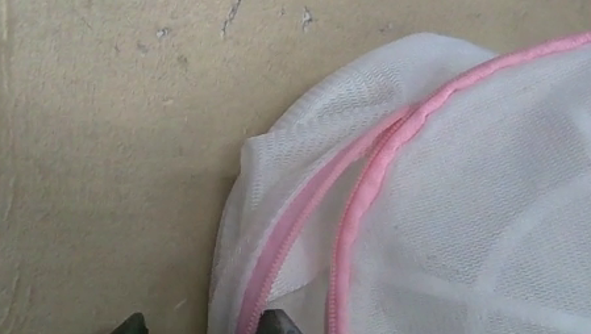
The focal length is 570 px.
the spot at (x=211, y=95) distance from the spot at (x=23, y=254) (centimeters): 6.9
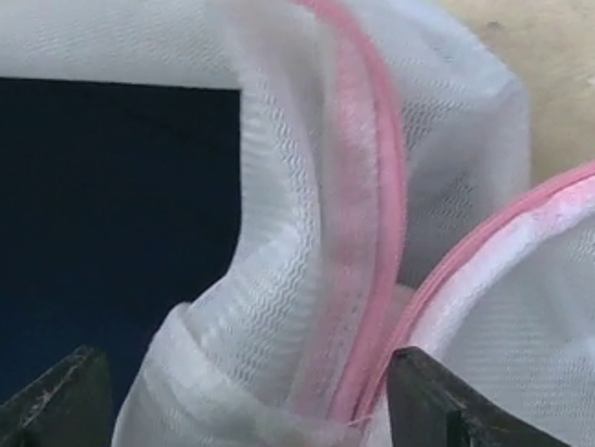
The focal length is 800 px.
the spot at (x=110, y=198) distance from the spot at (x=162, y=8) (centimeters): 5.6
